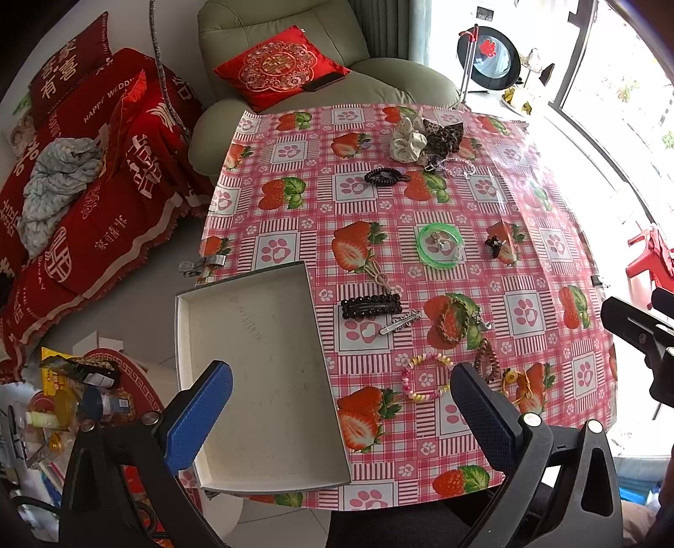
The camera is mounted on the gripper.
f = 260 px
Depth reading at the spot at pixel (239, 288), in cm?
approx. 36.1cm
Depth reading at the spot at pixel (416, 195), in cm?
approx. 41.5cm
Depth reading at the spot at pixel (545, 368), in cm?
approx. 29.0cm
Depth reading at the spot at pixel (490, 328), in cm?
approx. 31.8cm
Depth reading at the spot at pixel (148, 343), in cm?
approx. 92.5cm
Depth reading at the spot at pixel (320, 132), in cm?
approx. 50.3cm
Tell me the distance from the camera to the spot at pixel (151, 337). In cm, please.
approx. 93.3cm
